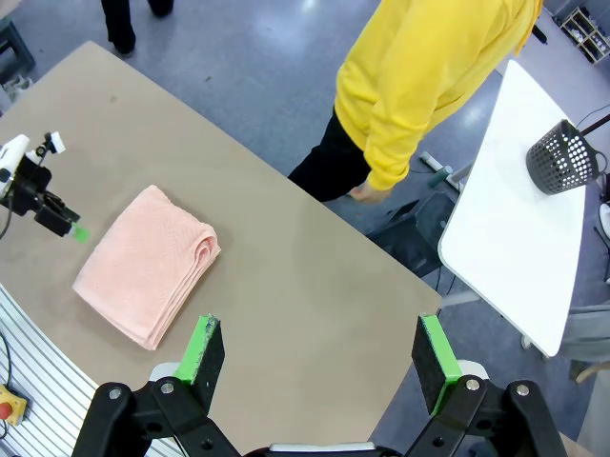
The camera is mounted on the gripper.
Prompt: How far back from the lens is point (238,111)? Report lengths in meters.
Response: Looks like 1.784 m.

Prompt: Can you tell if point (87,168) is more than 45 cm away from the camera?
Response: yes

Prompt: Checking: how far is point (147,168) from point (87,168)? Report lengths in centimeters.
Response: Roughly 14.5 cm.

